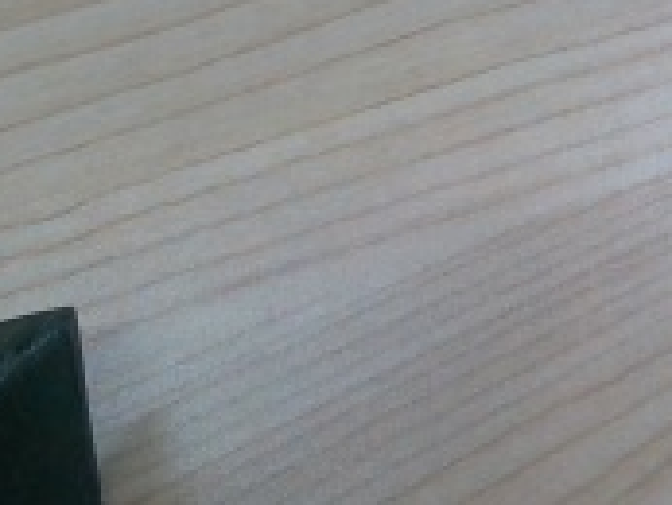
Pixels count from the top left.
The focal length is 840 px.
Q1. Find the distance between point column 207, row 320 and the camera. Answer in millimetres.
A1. 106 millimetres

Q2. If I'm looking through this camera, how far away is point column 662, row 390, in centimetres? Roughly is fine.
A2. 10 centimetres

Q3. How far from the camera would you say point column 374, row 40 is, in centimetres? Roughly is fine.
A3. 13 centimetres

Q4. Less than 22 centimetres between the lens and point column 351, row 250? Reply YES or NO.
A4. YES

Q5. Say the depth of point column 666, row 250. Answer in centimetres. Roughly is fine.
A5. 11 centimetres

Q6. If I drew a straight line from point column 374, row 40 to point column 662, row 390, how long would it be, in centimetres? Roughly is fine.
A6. 6 centimetres

